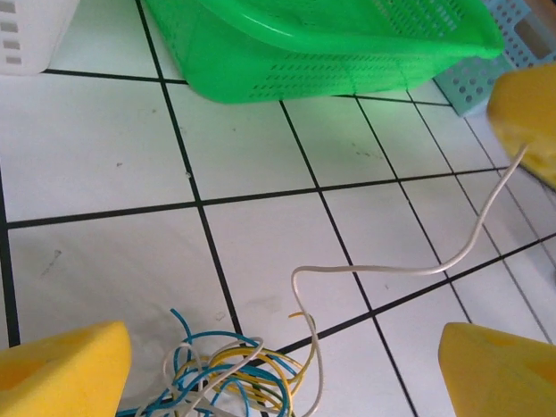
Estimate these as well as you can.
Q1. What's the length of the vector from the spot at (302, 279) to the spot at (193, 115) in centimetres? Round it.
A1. The straight-line distance between the spot at (302, 279) and the spot at (193, 115) is 14 centimetres.

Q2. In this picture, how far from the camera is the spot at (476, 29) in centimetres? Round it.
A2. The spot at (476, 29) sits 38 centimetres from the camera.

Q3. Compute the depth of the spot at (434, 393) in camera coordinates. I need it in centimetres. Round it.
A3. The depth of the spot at (434, 393) is 24 centimetres.

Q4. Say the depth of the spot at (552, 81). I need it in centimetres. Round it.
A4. The depth of the spot at (552, 81) is 10 centimetres.

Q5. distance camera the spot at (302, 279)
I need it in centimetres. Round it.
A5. The camera is separated from the spot at (302, 279) by 23 centimetres.

